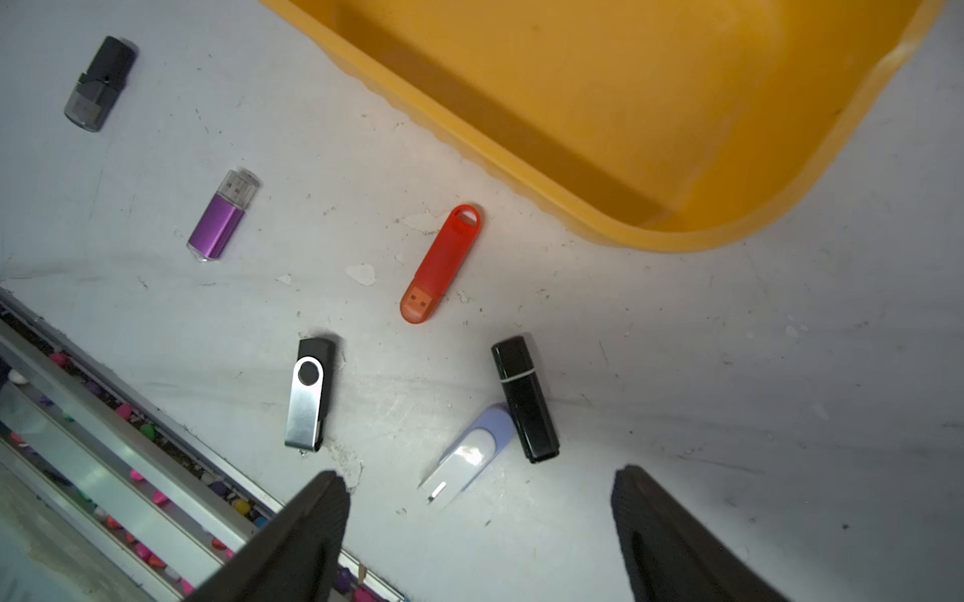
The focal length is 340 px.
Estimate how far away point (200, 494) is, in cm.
20.0
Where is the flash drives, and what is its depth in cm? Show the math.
Pixel: (443, 261)
Edge pixels: (408, 322), (475, 205)
Span in pixels = sqrt((475 - 408)^2 + (322 - 205)^2) = 135 px
Physical span: about 6.6 cm
Distance = focal length * physical span / span in pixels = 340 * 6.6 / 135 = 16.6 cm
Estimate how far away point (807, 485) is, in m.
0.158
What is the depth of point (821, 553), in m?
0.156
